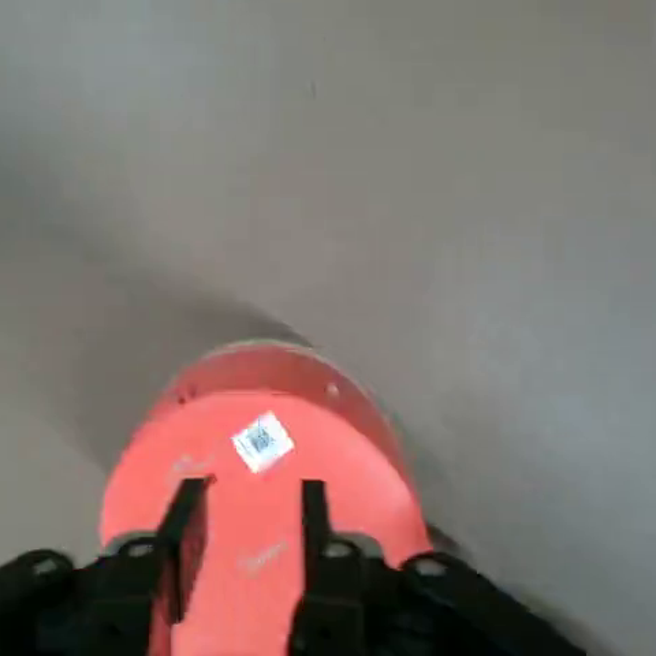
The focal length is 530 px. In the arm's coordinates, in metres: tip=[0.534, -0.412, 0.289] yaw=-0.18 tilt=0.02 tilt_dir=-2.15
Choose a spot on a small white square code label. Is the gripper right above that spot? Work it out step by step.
Small white square code label: pixel (263, 443)
Spot straight below the gripper: (271, 404)
Error right in the picture ≈ -0.004 m
Error up in the picture ≈ -0.020 m
Picture right, in the arm's axes = (cos(yaw), sin(yaw)) = (cos(-0.18), sin(-0.18)) = (0.984, -0.179)
Picture up, in the arm's axes = (-sin(yaw), cos(yaw)) = (0.179, 0.984)
Move = error right × picture right + error up × picture up = -0.004 × (0.984, -0.179) + (-0.020) × (0.179, 0.984) = (-0.008, -0.019) m
New position = tip + move = (0.534, -0.412) + (-0.008, -0.019) = (0.526, -0.431) m
Length of the move = √((-0.008)² + (-0.019)²) = 0.021 m
Lined up (within 0.02 m)? 0.021 ≥ 0.02, so no
